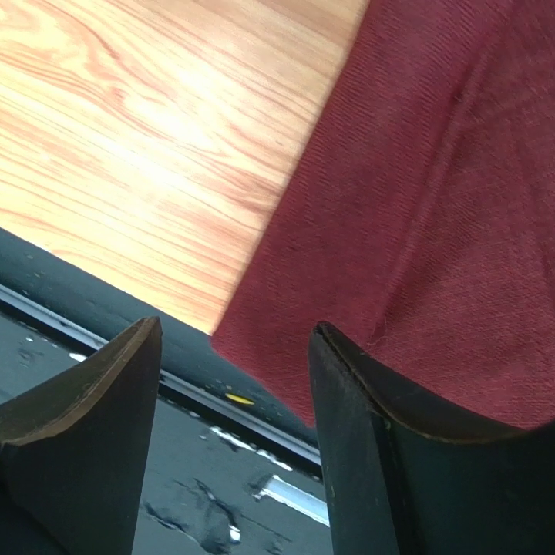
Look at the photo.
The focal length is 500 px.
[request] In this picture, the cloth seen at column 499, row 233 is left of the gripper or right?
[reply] Right.
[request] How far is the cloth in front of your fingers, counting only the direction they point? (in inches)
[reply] 1.7 inches.
